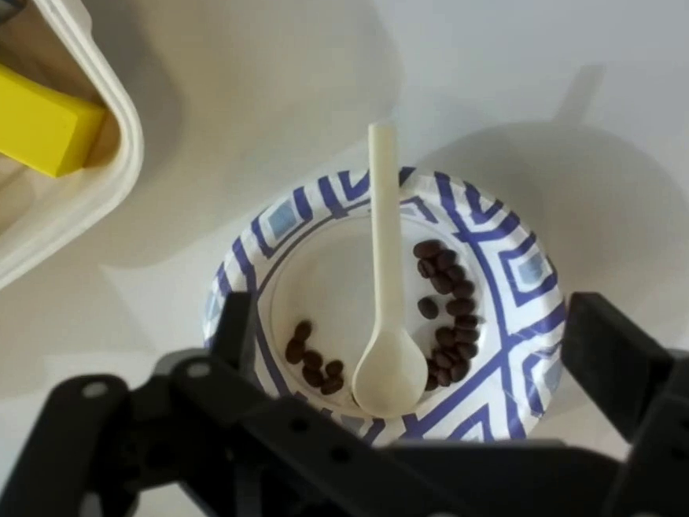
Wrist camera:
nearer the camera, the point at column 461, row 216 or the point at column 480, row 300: point at column 461, row 216
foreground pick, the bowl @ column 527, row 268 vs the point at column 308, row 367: bowl @ column 527, row 268
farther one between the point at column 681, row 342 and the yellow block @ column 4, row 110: point at column 681, row 342
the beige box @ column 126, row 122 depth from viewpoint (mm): 212
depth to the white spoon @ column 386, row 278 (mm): 243
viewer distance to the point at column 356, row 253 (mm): 268
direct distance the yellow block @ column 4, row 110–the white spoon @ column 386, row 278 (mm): 166
